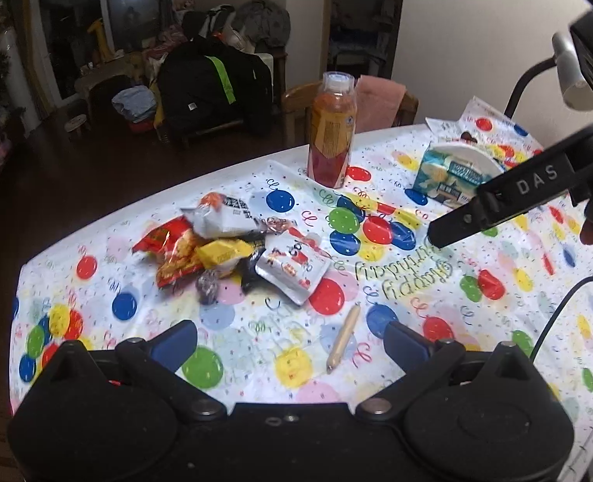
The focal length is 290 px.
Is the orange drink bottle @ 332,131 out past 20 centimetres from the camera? yes
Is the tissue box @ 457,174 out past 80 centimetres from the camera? no
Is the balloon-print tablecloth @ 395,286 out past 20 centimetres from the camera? yes
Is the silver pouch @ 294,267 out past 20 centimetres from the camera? yes
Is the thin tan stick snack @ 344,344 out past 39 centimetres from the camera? no
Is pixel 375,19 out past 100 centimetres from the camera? yes
